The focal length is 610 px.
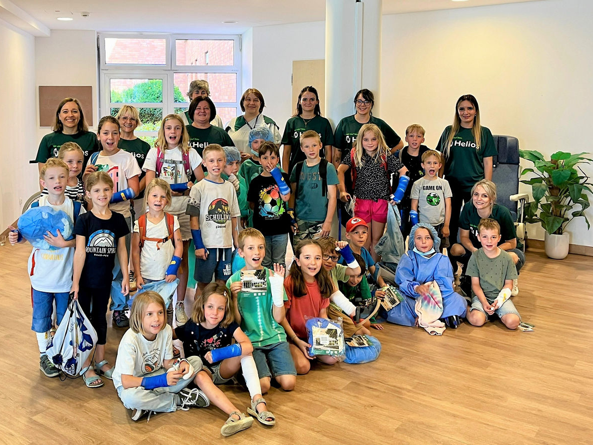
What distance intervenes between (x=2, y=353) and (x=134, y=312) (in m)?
1.23

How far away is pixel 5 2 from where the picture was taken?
20.2ft

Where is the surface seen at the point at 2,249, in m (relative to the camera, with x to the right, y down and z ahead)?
(-3.00, 0.28, 6.23)

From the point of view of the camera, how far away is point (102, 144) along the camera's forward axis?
3894 millimetres

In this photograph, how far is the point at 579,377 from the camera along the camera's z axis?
3377 millimetres

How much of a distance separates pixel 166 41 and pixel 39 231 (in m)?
7.13

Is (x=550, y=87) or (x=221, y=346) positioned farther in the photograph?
(x=550, y=87)

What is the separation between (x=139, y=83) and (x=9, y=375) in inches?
281

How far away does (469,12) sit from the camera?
22.2 ft

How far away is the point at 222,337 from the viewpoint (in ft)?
10.2

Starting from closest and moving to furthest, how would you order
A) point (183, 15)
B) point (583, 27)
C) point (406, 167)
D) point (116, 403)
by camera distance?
point (116, 403), point (406, 167), point (583, 27), point (183, 15)

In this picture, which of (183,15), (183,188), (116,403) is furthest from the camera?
(183,15)

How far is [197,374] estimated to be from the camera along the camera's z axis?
294 centimetres

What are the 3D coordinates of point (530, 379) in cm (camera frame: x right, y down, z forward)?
(127, 86, 333)

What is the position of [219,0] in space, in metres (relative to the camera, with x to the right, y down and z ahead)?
(-0.82, -2.38, 6.53)

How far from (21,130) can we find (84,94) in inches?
62.4

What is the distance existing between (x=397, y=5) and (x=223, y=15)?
7.33ft

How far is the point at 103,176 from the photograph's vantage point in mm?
3235

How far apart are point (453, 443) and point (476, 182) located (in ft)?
8.93

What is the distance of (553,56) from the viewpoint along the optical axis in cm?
633

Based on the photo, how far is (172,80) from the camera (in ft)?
31.8

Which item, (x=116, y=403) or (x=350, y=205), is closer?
(x=116, y=403)

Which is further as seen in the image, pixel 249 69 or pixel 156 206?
pixel 249 69
